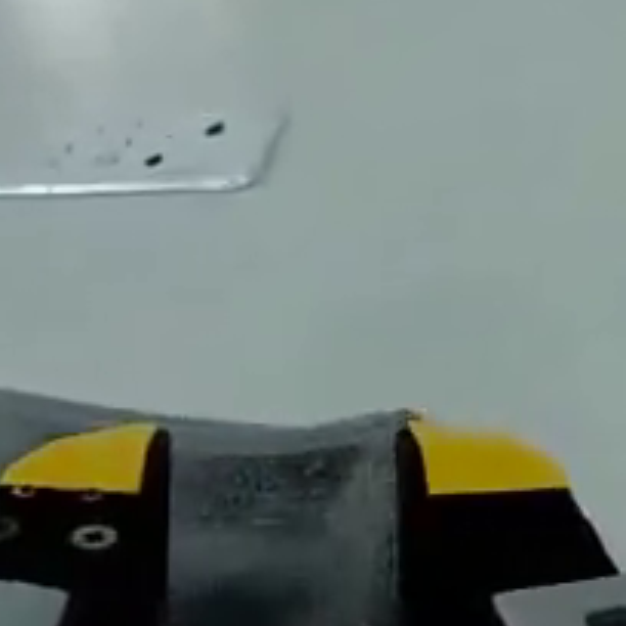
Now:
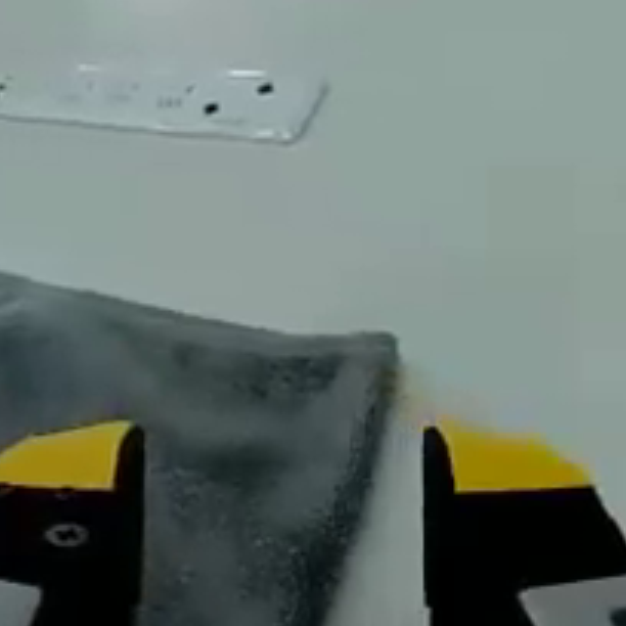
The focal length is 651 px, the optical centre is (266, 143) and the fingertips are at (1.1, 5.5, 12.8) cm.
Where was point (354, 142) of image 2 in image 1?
[328, 176]
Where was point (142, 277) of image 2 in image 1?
[86, 367]
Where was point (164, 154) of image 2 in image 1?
[109, 216]
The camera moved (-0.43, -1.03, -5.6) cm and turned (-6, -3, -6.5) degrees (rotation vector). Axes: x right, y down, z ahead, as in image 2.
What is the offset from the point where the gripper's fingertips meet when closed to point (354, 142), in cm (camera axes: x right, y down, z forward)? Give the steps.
Same point in image 1: (328, 176)
Lens distortion: small
Without the rotation = (328, 176) rotated by (6, 3, 6.5) degrees = (362, 117)
Parallax in y = 117 − 142 = -25 px
Pixels from centre = 117 − 143 = -26 px
Depth = (focal length × move down − pixels from centre × move ahead) ÷ parallax = (651 × (-1.03) − (-26) × (-5.6)) ÷ (-25) = (-670.53 − 145.6) ÷ (-25) = -816.13 ÷ (-25) = 32.6 cm
Right of the camera = (x − centre x) × depth ÷ focal length = (354 − 266) × 32.6 ÷ 651 = 4.4 cm
Down from the camera = (y − centre y) × depth ÷ focal length = (142 − 143) × 32.6 ÷ 651 = -0.1 cm
From the fingertips = (right, down, depth) − fingertips = (4.4, -0.1, 32.6) − (1.1, 5.5, 12.8) = (3.3, -5.6, 19.8) cm
Is that point where the fingertips would close? no
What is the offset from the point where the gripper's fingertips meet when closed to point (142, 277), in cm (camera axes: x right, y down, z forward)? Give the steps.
Same point in image 1: (86, 367)
Lens distortion: too large to triangulate
Estimated depth ≈ 28.5 cm
Right of the camera ≈ -5.6 cm
Down from the camera ≈ 6.1 cm
From the fingertips = (right, down, depth) − fingertips = (-5.6, 6.1, 28.5) − (1.1, 5.5, 12.8) = (-6.7, 0.6, 15.7) cm
Is that point where the fingertips would close? no
